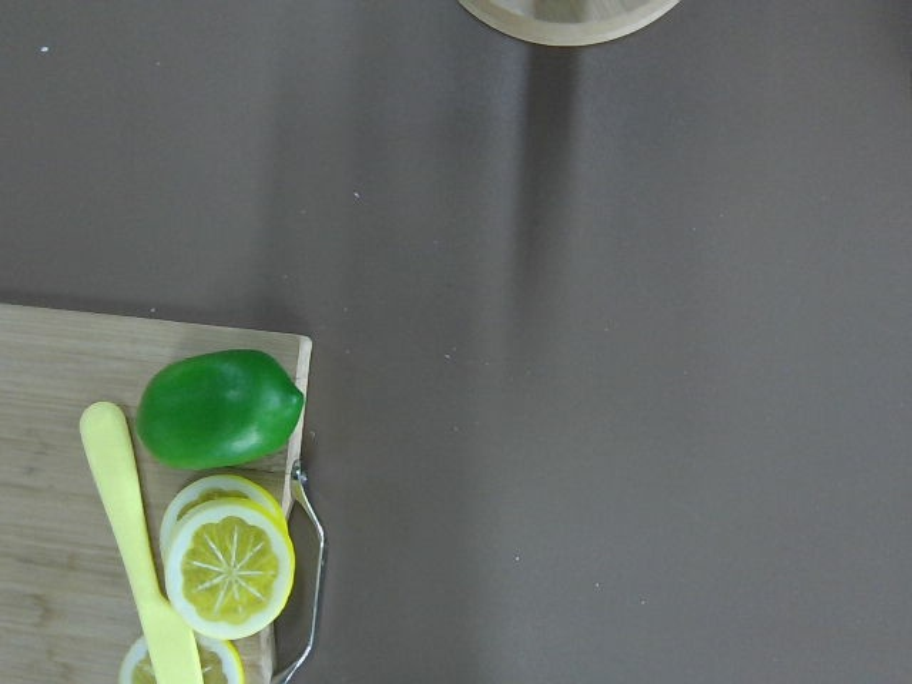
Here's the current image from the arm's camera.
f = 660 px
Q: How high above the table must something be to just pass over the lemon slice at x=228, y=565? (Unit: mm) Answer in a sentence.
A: It reaches 33 mm.
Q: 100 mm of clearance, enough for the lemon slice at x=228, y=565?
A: Yes
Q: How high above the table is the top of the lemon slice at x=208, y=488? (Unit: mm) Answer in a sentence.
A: Its top is 24 mm up.
